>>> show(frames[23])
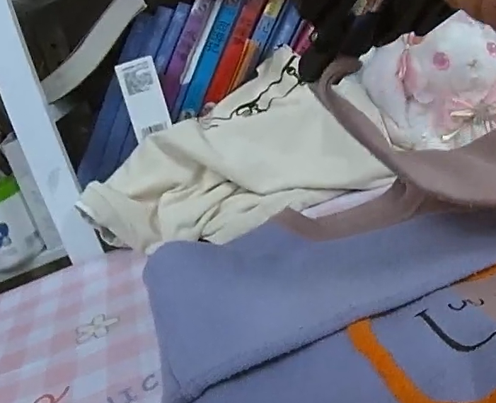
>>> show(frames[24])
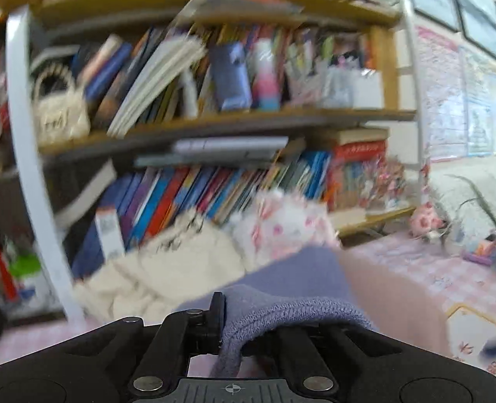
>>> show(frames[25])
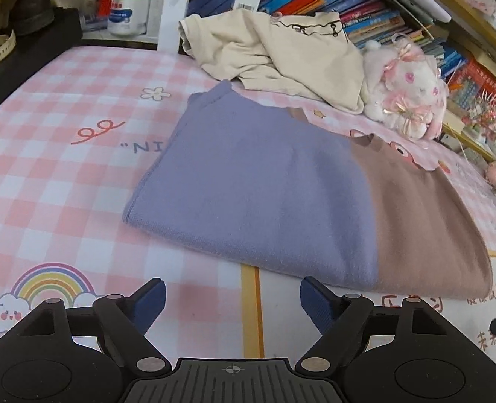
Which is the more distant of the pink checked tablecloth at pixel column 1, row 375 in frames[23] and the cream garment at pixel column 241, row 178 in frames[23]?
cream garment
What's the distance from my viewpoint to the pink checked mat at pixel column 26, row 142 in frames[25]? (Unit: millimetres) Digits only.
221
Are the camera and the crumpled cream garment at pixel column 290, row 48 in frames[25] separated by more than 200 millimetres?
Yes
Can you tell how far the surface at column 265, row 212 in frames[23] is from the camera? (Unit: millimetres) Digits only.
497
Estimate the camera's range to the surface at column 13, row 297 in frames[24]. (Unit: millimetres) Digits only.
425
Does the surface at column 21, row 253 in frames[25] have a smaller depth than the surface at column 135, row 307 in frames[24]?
Yes
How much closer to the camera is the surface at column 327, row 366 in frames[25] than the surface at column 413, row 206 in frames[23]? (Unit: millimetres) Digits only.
371
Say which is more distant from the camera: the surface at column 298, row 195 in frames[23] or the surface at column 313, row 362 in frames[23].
surface at column 298, row 195 in frames[23]
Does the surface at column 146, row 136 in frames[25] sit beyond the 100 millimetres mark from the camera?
Yes
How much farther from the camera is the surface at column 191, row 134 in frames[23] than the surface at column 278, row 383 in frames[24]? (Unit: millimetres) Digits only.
477
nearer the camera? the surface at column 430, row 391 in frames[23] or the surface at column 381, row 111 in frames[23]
surface at column 430, row 391 in frames[23]
